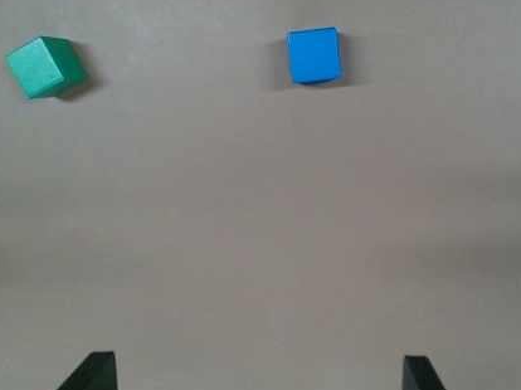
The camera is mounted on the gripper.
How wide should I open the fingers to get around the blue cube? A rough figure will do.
0.05 m.
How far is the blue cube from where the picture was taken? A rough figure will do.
0.48 m.
